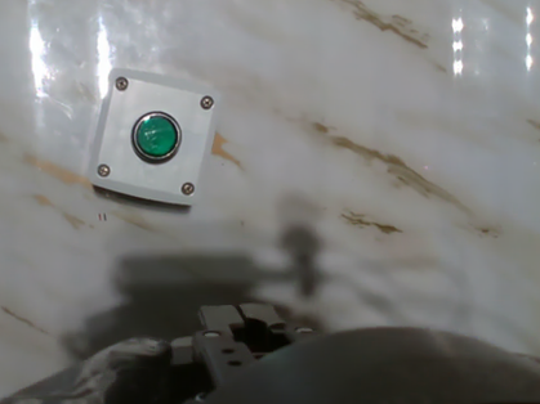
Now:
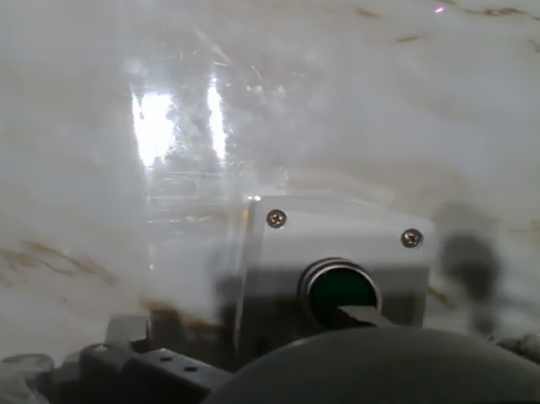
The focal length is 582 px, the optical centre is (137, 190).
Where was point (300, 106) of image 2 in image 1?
[154, 16]
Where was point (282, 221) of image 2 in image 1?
[125, 86]
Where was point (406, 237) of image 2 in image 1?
[204, 102]
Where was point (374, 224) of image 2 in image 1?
[185, 91]
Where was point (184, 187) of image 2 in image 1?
[63, 70]
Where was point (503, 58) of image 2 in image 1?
out of view
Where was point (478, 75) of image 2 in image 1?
[279, 6]
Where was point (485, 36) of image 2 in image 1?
out of view
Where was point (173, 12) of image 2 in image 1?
out of view
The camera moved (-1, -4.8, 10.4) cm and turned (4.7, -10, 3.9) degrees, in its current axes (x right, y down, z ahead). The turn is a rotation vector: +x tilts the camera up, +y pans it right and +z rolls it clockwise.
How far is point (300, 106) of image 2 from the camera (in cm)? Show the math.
In image 1: (154, 16)
Lens distortion: small
Corrected for the turn = (154, 16) rotated by (-4.7, 10, -3.9) degrees = (245, 60)
Parallax in x = 245 - 300 = -55 px
Pixels from centre = 245 - 137 = 108 px
Depth = (focal length * move right - pixels from centre * move ahead) / parallax = (582 * (-1) - 108 * 10.4) / (-55) = (-582 - 1123.2) / (-55) = -1705.2 / (-55) = 31.0 cm
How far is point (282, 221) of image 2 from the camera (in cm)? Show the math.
In image 1: (125, 86)
Lens distortion: small
Corrected for the turn = (125, 86) rotated by (-4.7, 10, -3.9) degrees = (221, 131)
Parallax in y = 131 - 221 = -90 px
Pixels from centre = 131 - 190 = -59 px
Depth = (focal length * move down - pixels from centre * move ahead) / parallax = (582 * (-4.8) - (-59) * 10.4) / (-90) = (-2793.6 - (-613.6)) / (-90) = -2180 / (-90) = 24.2 cm
